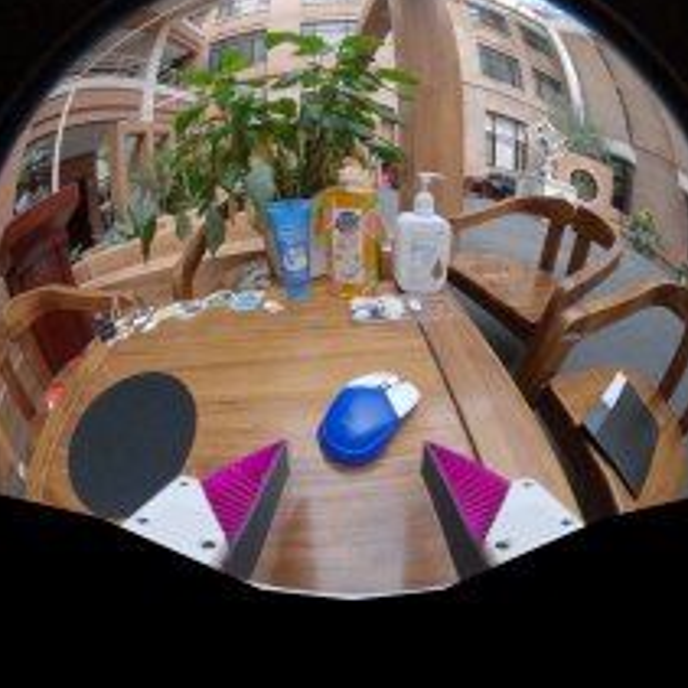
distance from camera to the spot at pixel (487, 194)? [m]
5.021
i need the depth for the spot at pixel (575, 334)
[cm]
45.0
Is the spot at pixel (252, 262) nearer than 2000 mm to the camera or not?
yes
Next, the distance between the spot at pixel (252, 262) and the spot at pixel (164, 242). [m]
1.160
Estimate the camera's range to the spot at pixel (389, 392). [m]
0.252
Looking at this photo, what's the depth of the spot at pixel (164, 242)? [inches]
67.1
